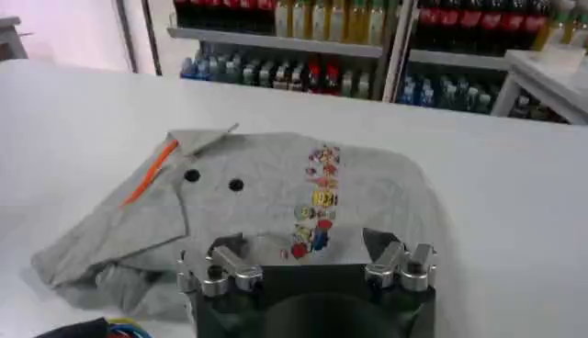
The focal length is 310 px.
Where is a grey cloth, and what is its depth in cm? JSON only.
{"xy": [115, 253], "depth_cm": 21.4}
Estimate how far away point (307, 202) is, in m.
0.269
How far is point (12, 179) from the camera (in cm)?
31.4
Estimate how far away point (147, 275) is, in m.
0.226
